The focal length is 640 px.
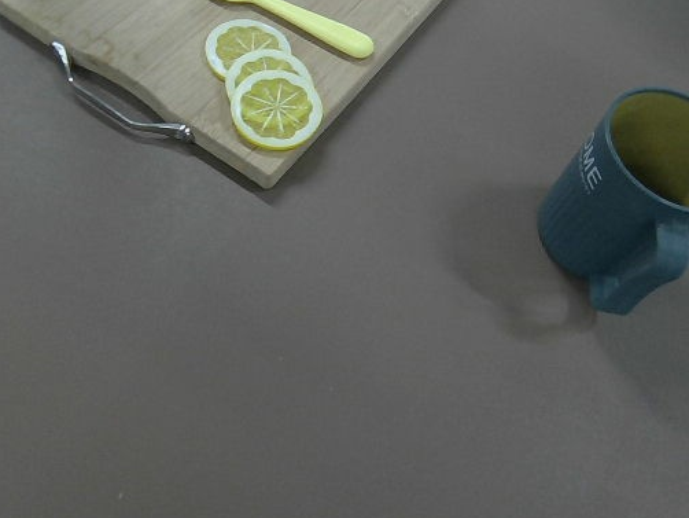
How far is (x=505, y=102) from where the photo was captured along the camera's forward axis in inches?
18.53

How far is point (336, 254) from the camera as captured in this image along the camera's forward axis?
39.0 centimetres

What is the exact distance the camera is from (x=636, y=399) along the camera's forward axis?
0.376 meters

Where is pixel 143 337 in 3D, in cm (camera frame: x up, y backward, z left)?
(-4.2, -34.7, 10.9)

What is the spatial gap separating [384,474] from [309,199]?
0.171 metres

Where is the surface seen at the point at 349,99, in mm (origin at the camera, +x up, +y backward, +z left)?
(110, -440, -3)

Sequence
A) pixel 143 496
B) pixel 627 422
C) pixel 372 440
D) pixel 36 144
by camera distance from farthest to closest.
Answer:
pixel 36 144, pixel 627 422, pixel 372 440, pixel 143 496

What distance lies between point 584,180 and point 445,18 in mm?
210

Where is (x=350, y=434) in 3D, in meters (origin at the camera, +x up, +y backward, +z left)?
(-0.093, -0.341, -0.003)

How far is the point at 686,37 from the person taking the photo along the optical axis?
537 millimetres

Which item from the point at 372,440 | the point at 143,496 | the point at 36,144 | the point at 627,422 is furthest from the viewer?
the point at 36,144

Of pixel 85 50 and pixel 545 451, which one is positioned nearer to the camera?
pixel 545 451

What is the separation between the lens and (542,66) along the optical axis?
49.4 centimetres

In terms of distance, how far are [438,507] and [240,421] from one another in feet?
0.364

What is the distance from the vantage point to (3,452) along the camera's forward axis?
310 mm

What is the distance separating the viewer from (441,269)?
0.396 metres

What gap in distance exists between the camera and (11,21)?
0.433m

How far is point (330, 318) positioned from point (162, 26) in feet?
0.762

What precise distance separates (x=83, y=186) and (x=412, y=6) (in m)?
0.273

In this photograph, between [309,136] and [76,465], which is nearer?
[76,465]

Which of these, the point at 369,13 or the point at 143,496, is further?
the point at 369,13

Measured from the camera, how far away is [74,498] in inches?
12.05

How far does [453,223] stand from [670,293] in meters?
0.147
